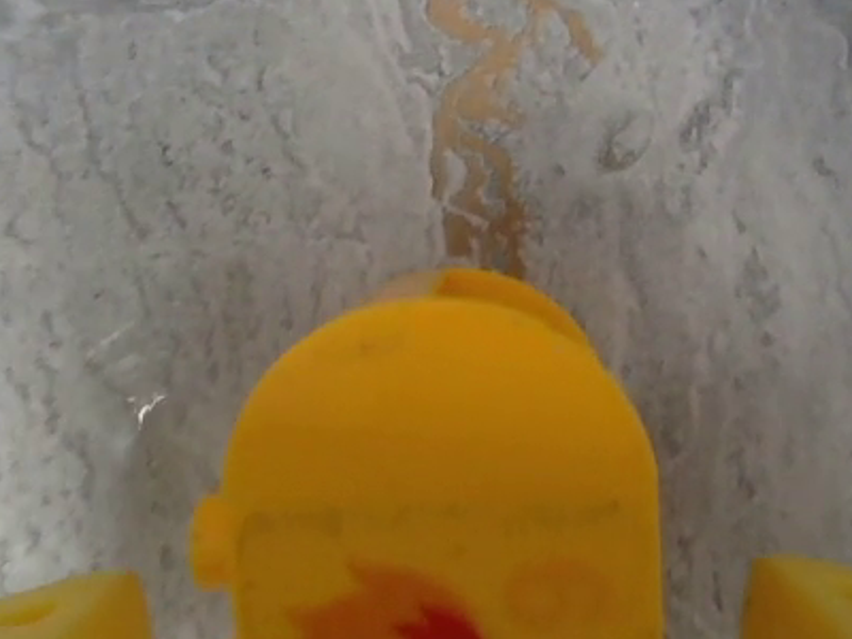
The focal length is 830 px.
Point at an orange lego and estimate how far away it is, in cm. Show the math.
Position in the image: (429, 529)
Opposite edges: (192, 533), (659, 533)
Apparent size = 659 - 192 = 467 px
True size: about 4.3 cm
Distance = focal length * true size / apparent size = 830 * 4.3 / 467 = 7.6 cm
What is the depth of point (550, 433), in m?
0.070
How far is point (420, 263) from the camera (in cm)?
10.2
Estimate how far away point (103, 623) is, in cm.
8.3
